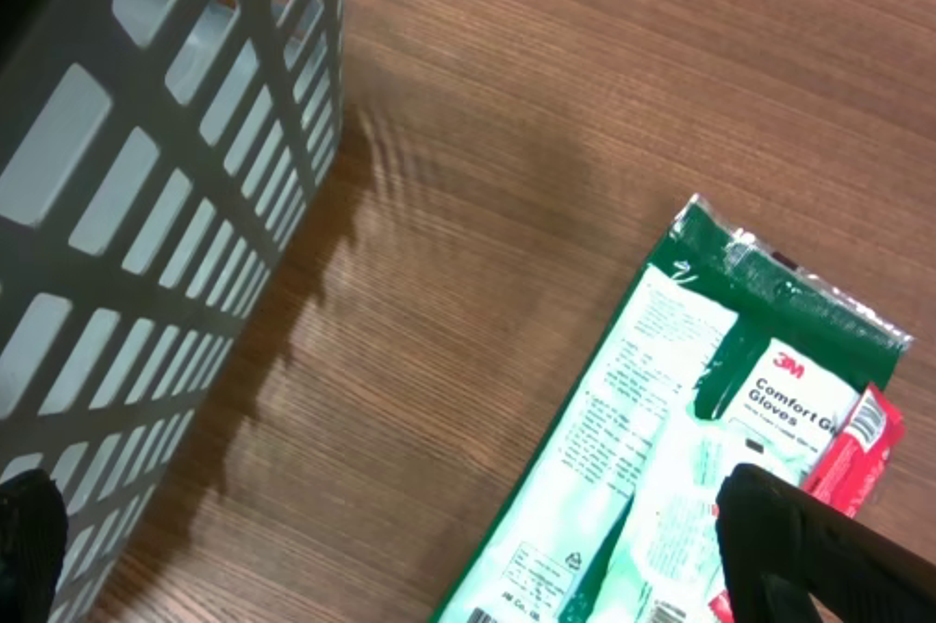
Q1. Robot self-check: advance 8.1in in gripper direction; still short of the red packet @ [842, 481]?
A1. no

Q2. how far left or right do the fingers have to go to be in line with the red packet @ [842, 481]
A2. I'd say 8.4in to the right.

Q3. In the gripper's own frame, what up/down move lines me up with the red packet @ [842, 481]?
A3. The gripper should go 5.4in down.

